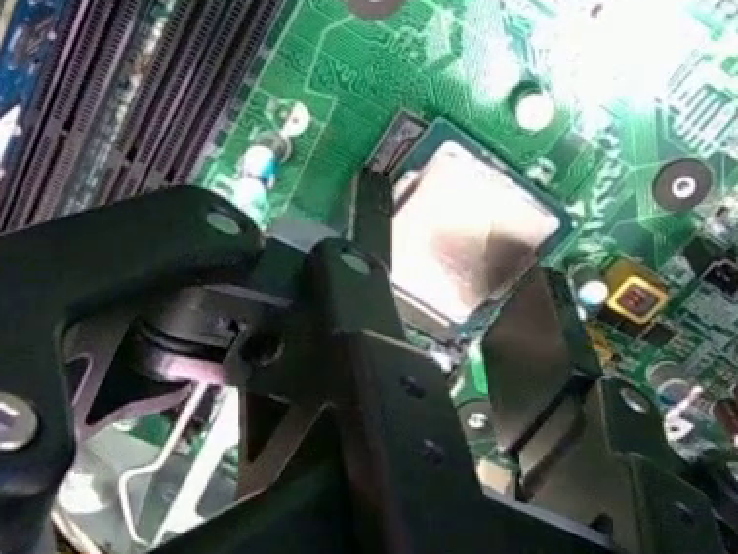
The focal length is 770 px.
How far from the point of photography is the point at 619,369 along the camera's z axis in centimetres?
18.6

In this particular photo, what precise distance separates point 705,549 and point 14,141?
0.440 ft

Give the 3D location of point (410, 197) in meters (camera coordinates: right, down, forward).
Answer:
(0.009, -0.016, 0.156)

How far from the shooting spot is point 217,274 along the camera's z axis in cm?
10.5

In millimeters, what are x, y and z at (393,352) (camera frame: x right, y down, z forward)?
(3, 9, 93)

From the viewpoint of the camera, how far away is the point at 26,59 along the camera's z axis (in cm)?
12.7

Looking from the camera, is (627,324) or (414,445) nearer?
(414,445)

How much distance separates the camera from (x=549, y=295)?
0.14 metres

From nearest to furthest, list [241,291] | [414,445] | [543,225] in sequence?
[414,445] → [241,291] → [543,225]

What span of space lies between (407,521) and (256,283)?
50 mm

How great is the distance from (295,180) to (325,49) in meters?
0.03

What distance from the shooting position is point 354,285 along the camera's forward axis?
4.23 inches

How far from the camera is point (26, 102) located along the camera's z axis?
14.3 centimetres

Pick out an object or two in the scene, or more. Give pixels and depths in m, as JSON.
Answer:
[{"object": "cpu", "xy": [471, 227], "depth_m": 0.159}]

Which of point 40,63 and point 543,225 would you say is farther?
point 543,225

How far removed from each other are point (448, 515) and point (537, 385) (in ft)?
0.21

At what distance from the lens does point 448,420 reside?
0.09m

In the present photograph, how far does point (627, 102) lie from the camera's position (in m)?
0.15
